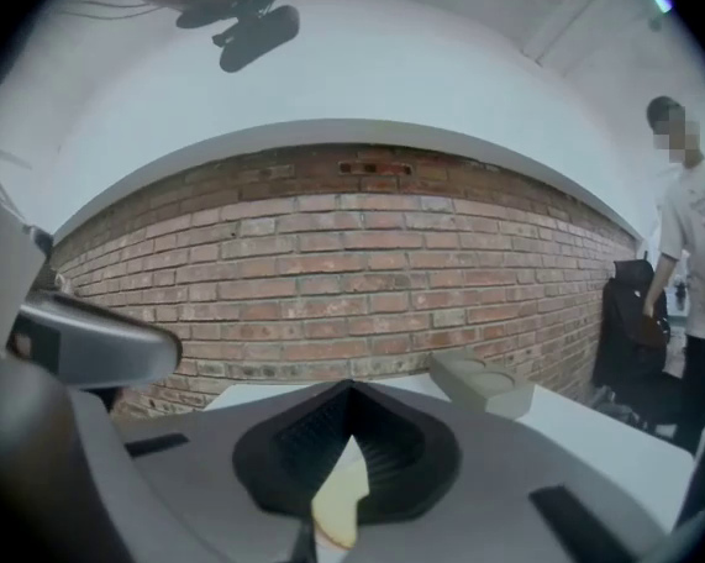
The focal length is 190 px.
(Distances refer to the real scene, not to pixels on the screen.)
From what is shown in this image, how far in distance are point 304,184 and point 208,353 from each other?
1.853 feet

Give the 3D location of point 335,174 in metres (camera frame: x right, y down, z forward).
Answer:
(-0.051, -0.308, 0.501)

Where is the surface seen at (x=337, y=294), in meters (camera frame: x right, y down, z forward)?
(-0.039, 0.034, 0.485)

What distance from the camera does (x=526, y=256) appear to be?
1.713 ft

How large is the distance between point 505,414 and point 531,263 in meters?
0.587

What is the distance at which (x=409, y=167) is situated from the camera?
51.4cm

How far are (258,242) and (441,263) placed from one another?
51.4 centimetres

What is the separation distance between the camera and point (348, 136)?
0.439m

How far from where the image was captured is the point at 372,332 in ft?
1.576

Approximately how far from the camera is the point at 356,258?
0.491 m

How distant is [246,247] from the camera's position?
47.9cm

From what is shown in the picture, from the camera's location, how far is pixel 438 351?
48.4 centimetres

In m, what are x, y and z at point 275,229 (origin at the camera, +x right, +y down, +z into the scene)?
(-0.209, -0.145, 0.487)

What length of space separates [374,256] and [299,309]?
0.798ft

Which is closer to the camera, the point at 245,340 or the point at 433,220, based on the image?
the point at 245,340

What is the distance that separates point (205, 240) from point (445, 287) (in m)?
0.714

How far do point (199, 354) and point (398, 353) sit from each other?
589 millimetres

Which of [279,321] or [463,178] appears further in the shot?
[463,178]

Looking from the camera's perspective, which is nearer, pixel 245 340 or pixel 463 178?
pixel 245 340

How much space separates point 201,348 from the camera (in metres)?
0.452

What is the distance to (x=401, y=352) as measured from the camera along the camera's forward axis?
480 millimetres
